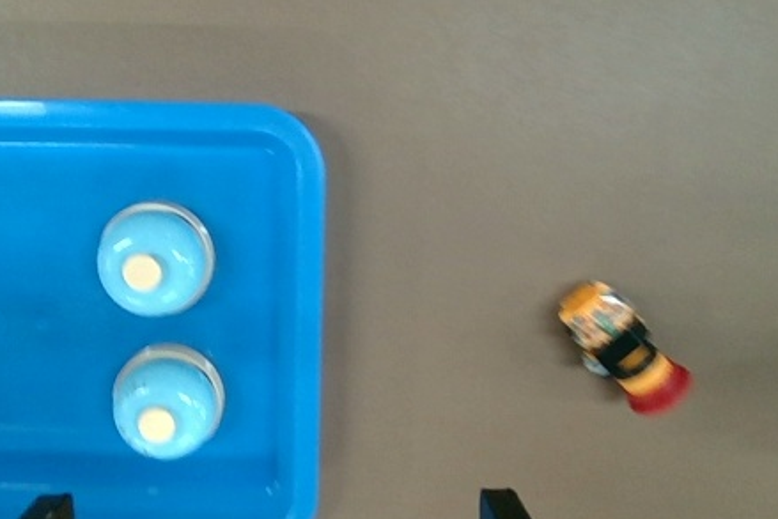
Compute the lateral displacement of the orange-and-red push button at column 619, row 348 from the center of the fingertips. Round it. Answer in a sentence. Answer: To line the gripper up with the orange-and-red push button at column 619, row 348, it needs to move 7 in to the right.
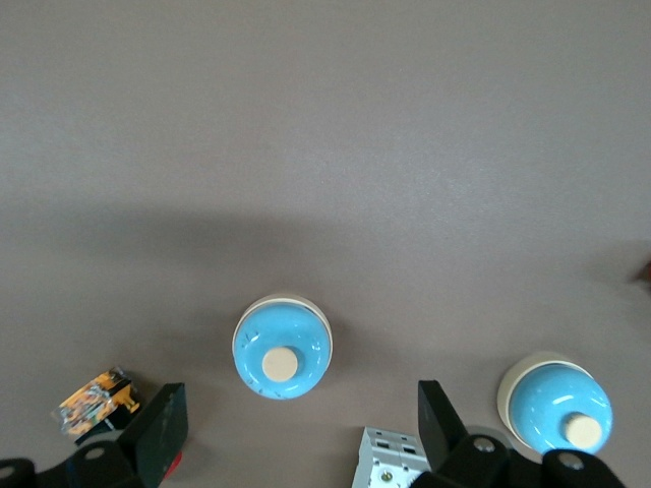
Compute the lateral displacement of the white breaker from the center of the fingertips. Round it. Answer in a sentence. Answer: To line the gripper up with the white breaker, it needs to move 2 in to the right.
